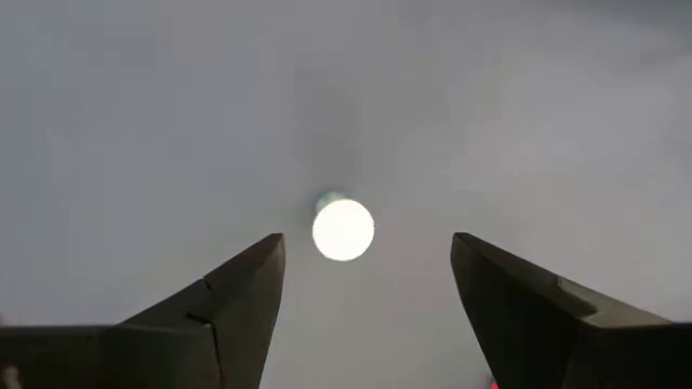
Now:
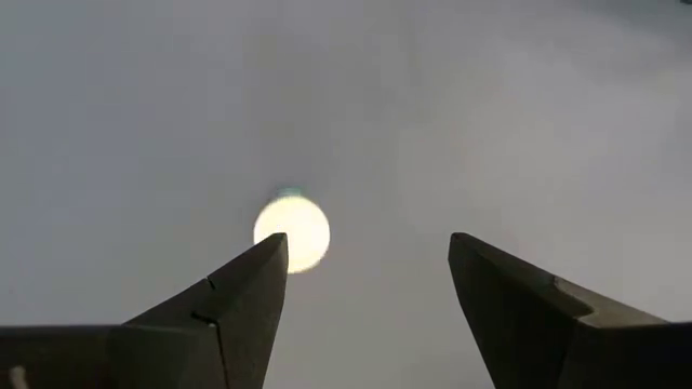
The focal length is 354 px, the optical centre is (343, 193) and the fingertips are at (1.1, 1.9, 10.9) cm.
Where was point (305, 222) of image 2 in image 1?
[351, 223]
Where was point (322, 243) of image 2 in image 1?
[365, 242]
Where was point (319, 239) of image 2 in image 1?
[362, 238]
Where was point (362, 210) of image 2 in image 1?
[396, 211]
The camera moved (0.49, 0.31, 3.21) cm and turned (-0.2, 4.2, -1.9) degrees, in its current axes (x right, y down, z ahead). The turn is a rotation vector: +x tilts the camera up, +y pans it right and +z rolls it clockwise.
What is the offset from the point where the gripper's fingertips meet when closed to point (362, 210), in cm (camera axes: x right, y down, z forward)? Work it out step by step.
In image 1: (396, 211)
Lens distortion: small
With the camera's turn undone = (396, 211) rotated by (0.2, -4.2, 1.9) degrees = (369, 211)
Shift in x = 369 - 362 = 7 px, too small to triangulate
Depth ≈ 17.7 cm
Right of the camera = (x - centre x) · depth / focal length = (362 - 343) · 17.7 / 354 = 1.0 cm
Down from the camera = (y - centre y) · depth / focal length = (210 - 193) · 17.7 / 354 = 0.8 cm
Offset = (right, down, depth) - fingertips = (1.0, 0.8, 17.7) - (1.1, 1.9, 10.9) = (-0.1, -1.1, 6.8) cm
Between the fingers? no
